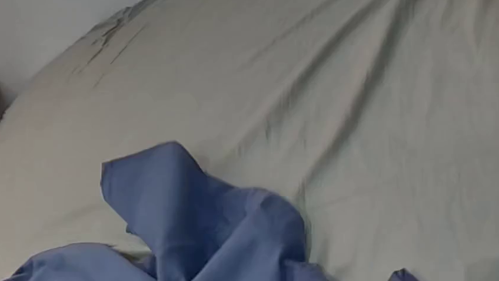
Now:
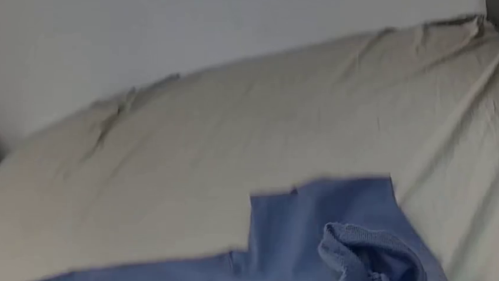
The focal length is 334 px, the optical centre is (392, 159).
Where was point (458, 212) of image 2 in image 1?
[364, 1]
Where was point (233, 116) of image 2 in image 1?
out of view
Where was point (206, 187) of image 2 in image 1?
[193, 31]
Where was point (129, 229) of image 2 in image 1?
[135, 71]
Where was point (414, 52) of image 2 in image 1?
out of view
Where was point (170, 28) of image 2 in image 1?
out of view
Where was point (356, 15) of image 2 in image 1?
out of view
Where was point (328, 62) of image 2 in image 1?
out of view
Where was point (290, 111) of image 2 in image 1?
out of view
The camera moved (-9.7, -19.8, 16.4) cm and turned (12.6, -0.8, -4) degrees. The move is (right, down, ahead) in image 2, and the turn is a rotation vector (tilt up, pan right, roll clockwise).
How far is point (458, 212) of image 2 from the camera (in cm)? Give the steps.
Match in image 1: (364, 1)
Lens distortion: too large to triangulate
Estimated depth: about 36.9 cm
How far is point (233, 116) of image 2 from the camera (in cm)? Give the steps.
Match in image 1: out of view, so can't triangulate
Estimated depth: about 63.8 cm
